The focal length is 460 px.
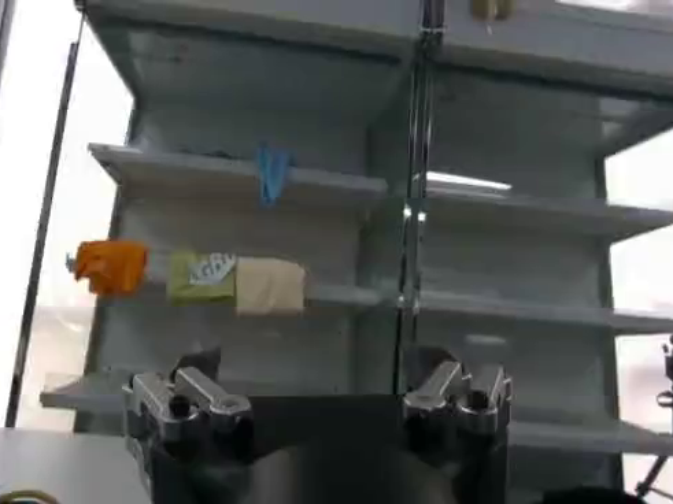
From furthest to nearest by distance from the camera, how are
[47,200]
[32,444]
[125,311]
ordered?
1. [125,311]
2. [47,200]
3. [32,444]

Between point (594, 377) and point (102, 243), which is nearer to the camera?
point (102, 243)

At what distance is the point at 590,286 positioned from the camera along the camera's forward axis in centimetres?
185.5

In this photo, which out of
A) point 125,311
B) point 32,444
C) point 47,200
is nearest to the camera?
point 32,444

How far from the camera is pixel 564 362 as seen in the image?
5.839ft

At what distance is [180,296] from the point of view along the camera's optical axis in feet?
3.979

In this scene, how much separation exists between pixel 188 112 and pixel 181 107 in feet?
0.113

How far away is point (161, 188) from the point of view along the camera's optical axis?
5.102 feet

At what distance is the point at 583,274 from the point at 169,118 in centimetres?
173.3

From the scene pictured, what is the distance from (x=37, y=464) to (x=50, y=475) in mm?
44

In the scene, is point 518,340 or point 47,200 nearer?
point 47,200

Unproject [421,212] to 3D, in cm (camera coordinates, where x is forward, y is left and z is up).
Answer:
(126.1, -22.8, 10.6)

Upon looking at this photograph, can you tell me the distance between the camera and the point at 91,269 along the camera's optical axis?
1189mm

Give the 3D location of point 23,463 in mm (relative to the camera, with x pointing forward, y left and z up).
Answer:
(531, 392, -265)

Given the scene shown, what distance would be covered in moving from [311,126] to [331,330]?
79.6cm

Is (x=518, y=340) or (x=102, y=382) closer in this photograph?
(x=102, y=382)

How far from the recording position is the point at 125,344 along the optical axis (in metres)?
1.543

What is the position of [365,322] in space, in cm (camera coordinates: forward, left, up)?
(153.1, -9.3, -23.6)

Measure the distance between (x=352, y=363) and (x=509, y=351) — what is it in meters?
0.609

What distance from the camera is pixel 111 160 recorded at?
1320 mm

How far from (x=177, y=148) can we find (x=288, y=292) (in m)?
0.822

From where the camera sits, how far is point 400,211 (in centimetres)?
128.4

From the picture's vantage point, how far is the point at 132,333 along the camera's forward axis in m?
1.551
